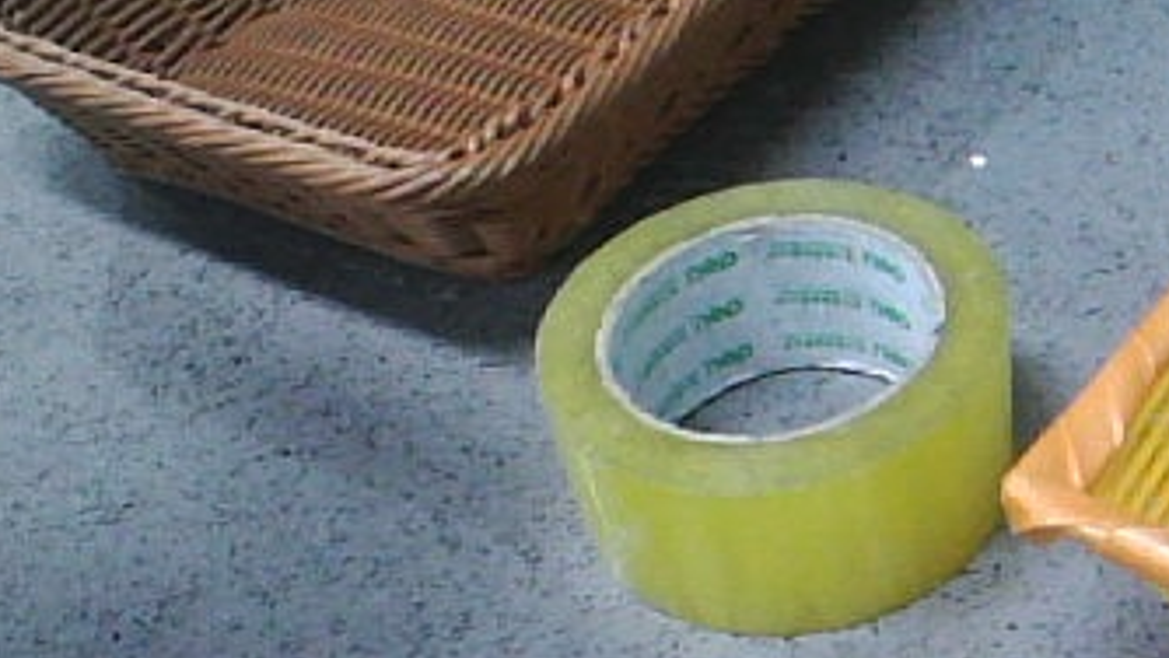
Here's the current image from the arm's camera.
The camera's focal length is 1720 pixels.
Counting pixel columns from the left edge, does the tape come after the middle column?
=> yes
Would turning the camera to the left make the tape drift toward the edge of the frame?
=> yes
